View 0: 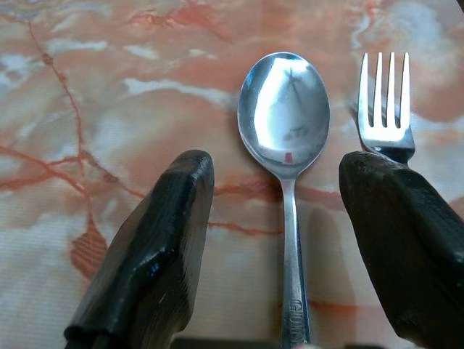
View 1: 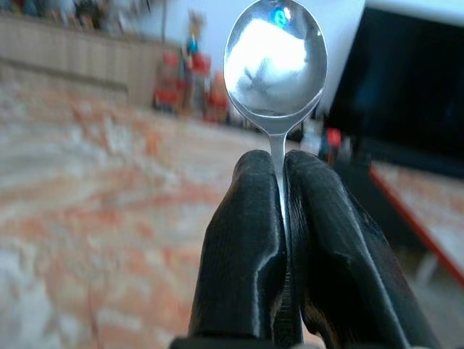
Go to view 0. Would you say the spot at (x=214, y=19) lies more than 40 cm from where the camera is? no
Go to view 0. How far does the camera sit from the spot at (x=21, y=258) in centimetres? 10.8
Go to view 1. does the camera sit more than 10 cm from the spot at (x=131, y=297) yes
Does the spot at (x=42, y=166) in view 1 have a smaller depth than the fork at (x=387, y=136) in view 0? no
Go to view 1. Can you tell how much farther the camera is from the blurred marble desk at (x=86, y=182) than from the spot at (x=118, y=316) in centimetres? 18.3
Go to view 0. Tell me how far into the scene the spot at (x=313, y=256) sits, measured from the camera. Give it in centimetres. 10.4
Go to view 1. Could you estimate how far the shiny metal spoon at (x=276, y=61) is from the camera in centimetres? 11.4
